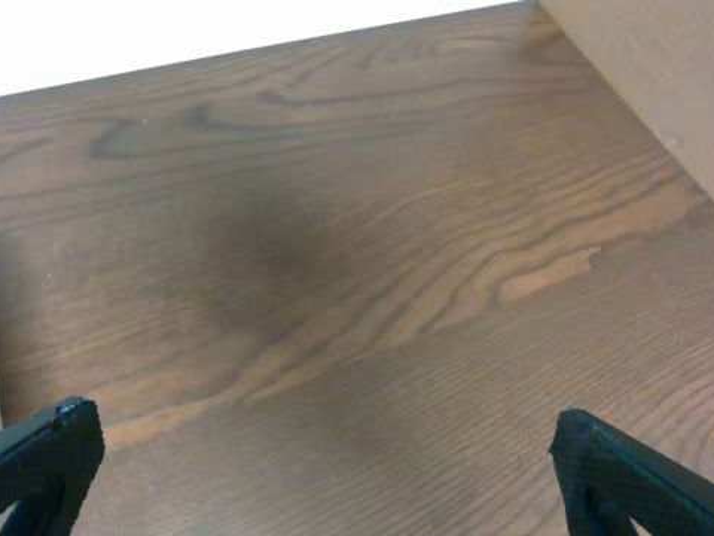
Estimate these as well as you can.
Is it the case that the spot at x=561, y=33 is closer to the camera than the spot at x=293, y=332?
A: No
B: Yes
A

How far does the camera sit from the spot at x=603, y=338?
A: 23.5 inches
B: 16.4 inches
B

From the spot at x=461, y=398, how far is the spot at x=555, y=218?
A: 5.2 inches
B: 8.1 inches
B

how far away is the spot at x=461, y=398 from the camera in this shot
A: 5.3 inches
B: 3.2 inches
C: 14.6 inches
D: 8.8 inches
C

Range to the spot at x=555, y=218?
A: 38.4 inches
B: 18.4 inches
B

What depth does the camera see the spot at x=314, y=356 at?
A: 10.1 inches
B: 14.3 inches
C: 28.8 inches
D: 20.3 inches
B

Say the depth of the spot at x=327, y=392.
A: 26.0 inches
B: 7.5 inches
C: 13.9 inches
C

